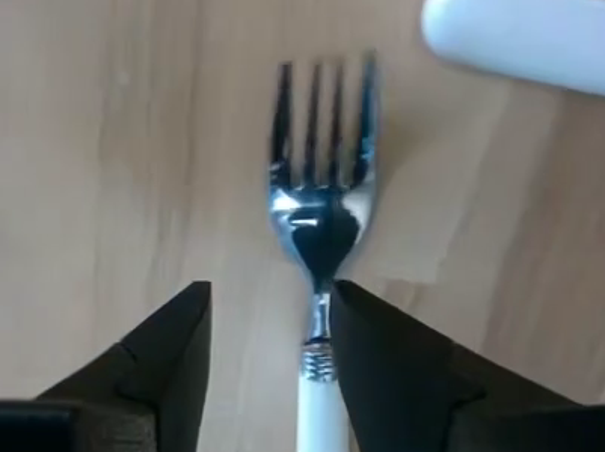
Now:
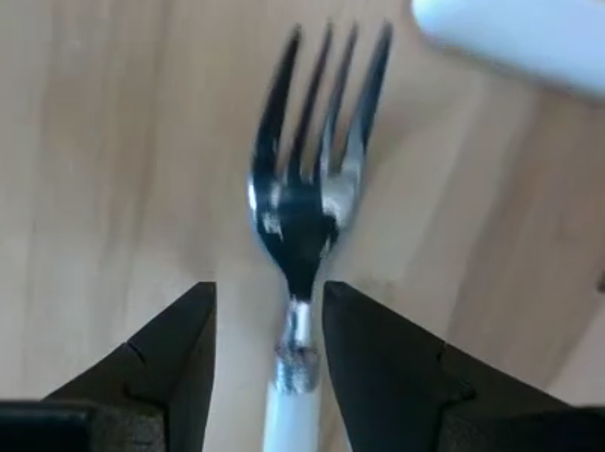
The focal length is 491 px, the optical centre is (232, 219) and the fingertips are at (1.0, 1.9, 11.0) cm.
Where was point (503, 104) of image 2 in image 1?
[527, 111]
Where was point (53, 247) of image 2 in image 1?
[111, 250]
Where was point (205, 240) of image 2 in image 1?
[244, 241]
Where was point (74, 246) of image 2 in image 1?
[129, 248]
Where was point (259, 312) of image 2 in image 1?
[291, 308]
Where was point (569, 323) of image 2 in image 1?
out of view
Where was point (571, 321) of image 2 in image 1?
out of view
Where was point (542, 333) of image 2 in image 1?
[589, 337]
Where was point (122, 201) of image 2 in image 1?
[169, 207]
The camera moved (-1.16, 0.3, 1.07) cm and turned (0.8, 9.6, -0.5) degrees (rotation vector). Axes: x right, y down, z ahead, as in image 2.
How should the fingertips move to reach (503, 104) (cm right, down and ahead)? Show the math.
Same point in image 1: (527, 111)
Lens distortion: small
Corrected for the turn = (527, 111) rotated by (-0.8, -9.6, 0.5) degrees = (425, 128)
Disparity in x = 425 - 503 = -78 px
Pixels from centre = 425 - 232 = 193 px
Depth = (focal length × move right - pixels from centre × move ahead) / disparity = (491 × (-1.16) - 193 × 1.07) / (-78) = (-569.56 - 206.51) / (-78) = -776.07 / (-78) = 9.9 cm
Right of the camera = (x - centre x) × depth / focal length = (503 - 232) × 9.9 / 491 = 5.5 cm
Down from the camera = (y - centre y) × depth / focal length = (104 - 219) × 9.9 / 491 = -2.3 cm
Offset = (right, down, depth) - fingertips = (5.5, -2.3, 9.9) - (1.0, 1.9, 11.0) = (4.5, -4.2, -1.1) cm
Between the fingers? no
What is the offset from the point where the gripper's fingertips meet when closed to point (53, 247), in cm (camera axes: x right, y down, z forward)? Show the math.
Same point in image 1: (111, 250)
Lens distortion: small
Corrected for the turn = (111, 250) rotated by (-0.8, -9.6, 0.5) degrees = (19, 257)
Disparity in x = 19 - 53 = -34 px
Pixels from centre = 19 - 232 = -213 px
Depth = (focal length × move right - pixels from centre × move ahead) / disparity = (491 × (-1.16) - (-213) × 1.07) / (-34) = (-569.56 - (-227.91)) / (-34) = -341.65 / (-34) = 10.0 cm
Right of the camera = (x - centre x) × depth / focal length = (53 - 232) × 10.0 / 491 = -3.6 cm
Down from the camera = (y - centre y) × depth / focal length = (247 - 219) × 10.0 / 491 = 0.6 cm
Offset = (right, down, depth) - fingertips = (-3.6, 0.6, 10.0) - (1.0, 1.9, 11.0) = (-4.6, -1.3, -1.0) cm
Between the fingers? maybe
